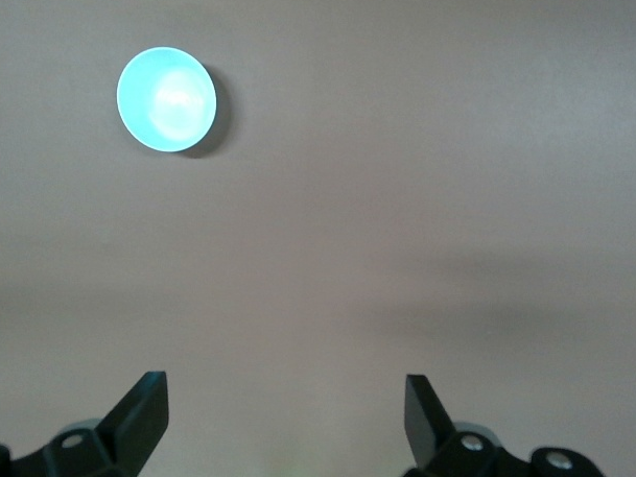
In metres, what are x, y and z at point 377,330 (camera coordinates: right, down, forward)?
(0.085, 0.132, 0.580)

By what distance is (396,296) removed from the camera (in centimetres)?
56.9

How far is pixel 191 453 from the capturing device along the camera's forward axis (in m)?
0.631

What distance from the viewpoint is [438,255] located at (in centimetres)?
55.6

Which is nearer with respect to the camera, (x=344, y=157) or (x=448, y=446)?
(x=448, y=446)

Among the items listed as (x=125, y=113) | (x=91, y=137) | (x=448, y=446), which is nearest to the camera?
(x=448, y=446)

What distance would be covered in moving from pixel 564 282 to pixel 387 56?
1.280 ft

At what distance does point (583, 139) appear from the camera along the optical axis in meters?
0.521

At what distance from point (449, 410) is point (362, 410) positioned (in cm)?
13.0

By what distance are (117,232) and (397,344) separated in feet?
1.400

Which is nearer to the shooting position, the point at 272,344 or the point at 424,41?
the point at 424,41

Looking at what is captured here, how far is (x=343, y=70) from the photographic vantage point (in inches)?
20.06

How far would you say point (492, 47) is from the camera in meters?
0.500

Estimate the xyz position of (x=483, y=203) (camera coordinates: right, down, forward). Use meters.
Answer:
(0.221, -0.048, 0.540)

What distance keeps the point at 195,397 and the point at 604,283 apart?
61.3cm

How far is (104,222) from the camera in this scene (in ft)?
1.827

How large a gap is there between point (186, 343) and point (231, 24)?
1.447ft

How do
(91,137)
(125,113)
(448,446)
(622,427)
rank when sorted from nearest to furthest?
(448,446) < (125,113) < (91,137) < (622,427)

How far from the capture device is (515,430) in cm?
60.9

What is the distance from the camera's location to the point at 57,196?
551 mm

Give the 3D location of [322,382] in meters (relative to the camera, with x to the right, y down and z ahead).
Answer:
(0.006, 0.214, 0.600)

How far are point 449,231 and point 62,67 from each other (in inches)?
21.76

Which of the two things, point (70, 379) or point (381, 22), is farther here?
point (70, 379)
